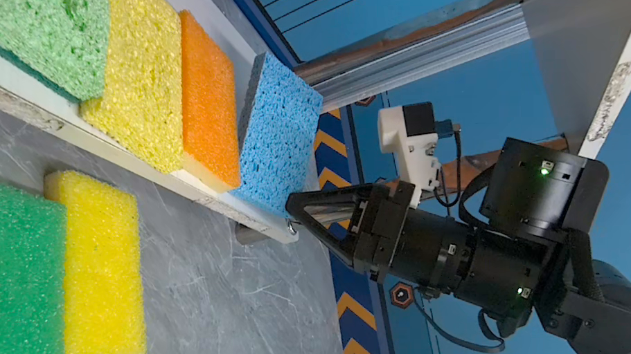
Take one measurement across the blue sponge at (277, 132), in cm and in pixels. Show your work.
True size ≈ 13.1 cm
Opposite edges: (262, 206), (290, 70)
Size in pixels = √((290 - 262)² + (206 - 70)²) = 139 px
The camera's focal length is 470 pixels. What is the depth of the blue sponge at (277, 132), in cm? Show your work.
Distance = focal length · true size / size in pixels = 470 · 13.1 / 139 = 44.3 cm
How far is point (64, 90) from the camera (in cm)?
24.9
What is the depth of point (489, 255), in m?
0.36
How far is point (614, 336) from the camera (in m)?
0.31
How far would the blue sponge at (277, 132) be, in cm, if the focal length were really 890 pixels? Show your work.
Distance = focal length · true size / size in pixels = 890 · 13.1 / 139 = 83.9 cm
